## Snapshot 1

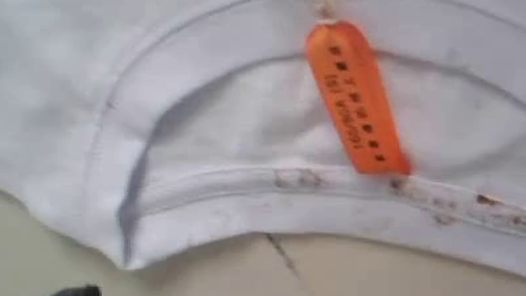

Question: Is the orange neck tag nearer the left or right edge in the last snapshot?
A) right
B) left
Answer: A

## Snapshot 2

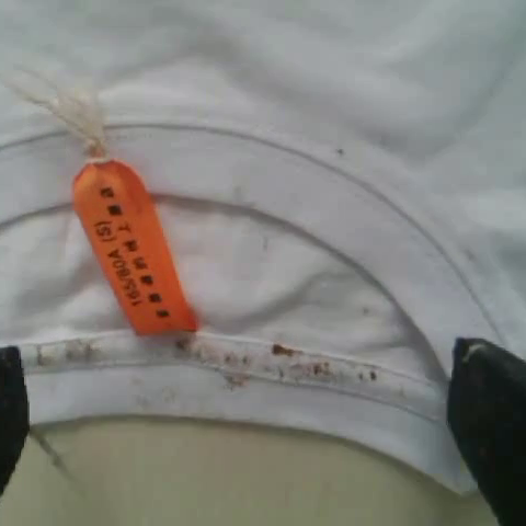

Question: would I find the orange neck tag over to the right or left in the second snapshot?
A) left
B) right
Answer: A

